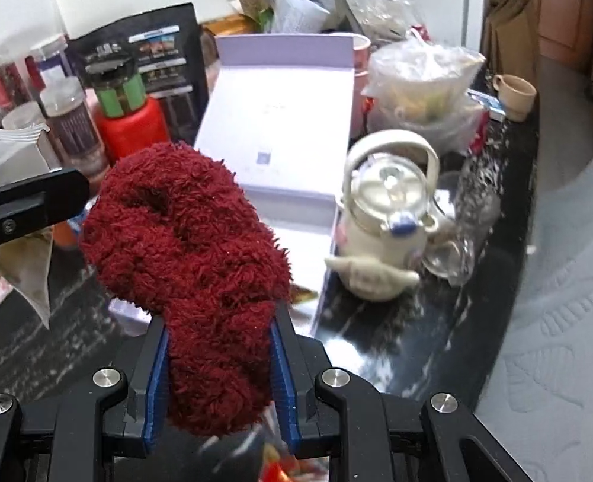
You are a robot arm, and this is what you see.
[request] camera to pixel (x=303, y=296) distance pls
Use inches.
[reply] Roughly 15.5 in.
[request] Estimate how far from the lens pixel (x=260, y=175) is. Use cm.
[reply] Roughly 48.2 cm.
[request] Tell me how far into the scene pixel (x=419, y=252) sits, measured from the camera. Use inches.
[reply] Roughly 13.9 in.
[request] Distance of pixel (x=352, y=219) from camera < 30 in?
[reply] Yes.
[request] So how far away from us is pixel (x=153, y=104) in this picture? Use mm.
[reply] Roughly 479 mm.
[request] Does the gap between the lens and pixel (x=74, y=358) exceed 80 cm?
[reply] No.
